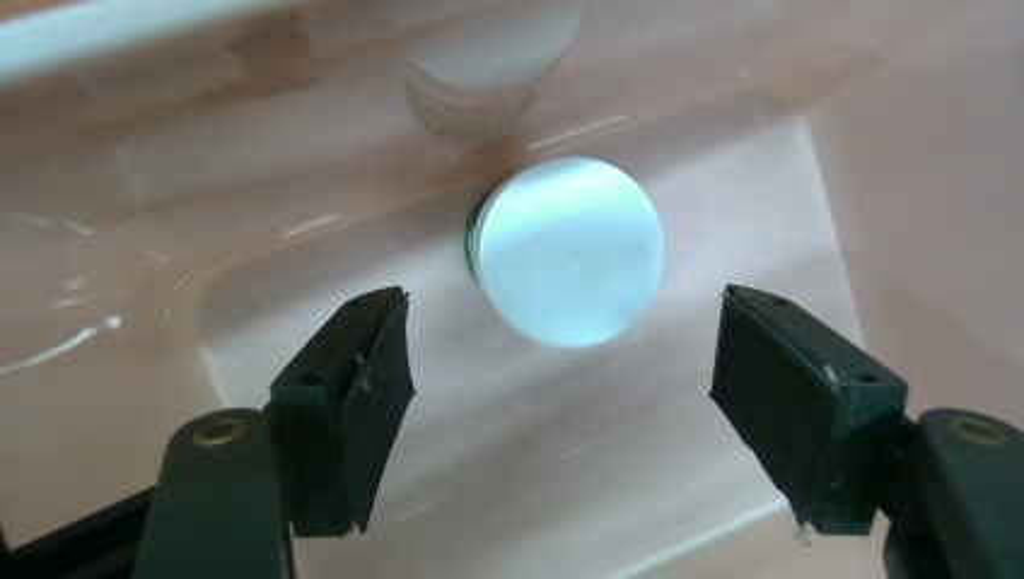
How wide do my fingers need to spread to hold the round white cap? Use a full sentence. The real width of the round white cap is roughly 40 mm.
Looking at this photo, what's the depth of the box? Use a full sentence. The box appears at a camera distance of 143 mm.
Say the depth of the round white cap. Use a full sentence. Along the camera's viewing axis, the round white cap is 109 mm out.
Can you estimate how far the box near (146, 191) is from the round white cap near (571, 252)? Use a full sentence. The round white cap and the box are 120 mm apart.
